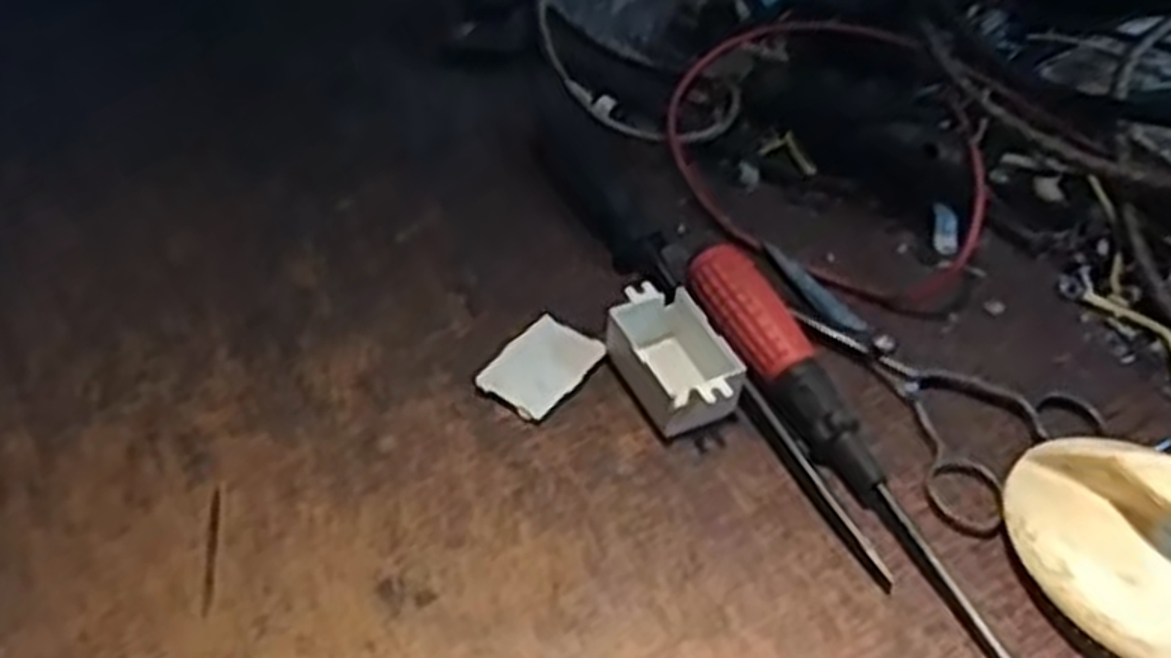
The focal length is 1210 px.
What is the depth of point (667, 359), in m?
0.378
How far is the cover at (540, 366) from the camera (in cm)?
39.3
